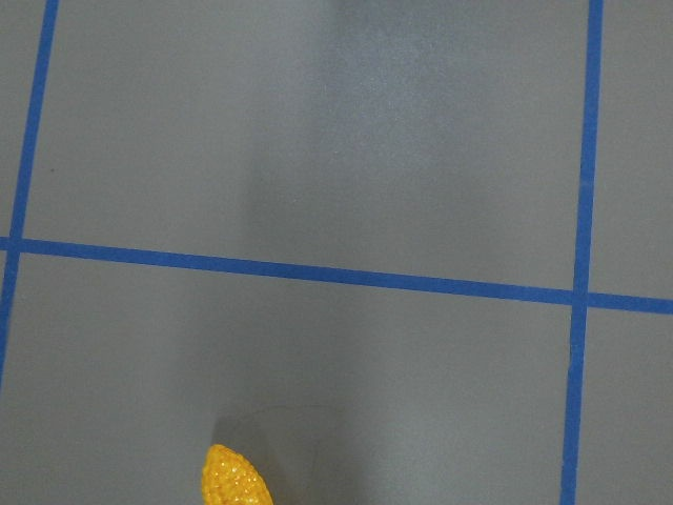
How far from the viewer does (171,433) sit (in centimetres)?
33.4

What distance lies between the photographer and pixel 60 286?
1.136 ft

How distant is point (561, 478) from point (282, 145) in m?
0.29

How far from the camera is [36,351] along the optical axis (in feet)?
1.13

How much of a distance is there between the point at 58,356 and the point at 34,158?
0.14 metres

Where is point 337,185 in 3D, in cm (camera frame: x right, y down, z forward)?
(0.0, -4.5, 33.9)

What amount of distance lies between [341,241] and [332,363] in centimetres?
8.4

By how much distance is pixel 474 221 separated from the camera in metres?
0.33

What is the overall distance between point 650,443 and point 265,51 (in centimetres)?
37.4

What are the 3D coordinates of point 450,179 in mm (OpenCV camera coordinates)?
(79, -49, 335)

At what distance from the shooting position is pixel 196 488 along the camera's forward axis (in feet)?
1.08

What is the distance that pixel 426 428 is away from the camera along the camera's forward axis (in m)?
0.32

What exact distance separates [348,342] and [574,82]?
238mm

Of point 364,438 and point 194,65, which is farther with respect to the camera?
point 194,65

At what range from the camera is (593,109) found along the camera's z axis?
333mm

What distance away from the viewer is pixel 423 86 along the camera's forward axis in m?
0.34

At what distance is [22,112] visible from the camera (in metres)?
0.36

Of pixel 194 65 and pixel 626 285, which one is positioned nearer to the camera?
pixel 626 285

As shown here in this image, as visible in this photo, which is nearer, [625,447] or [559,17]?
[625,447]

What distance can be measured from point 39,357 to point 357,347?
225mm

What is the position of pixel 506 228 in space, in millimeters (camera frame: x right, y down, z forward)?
(116, -15, 331)
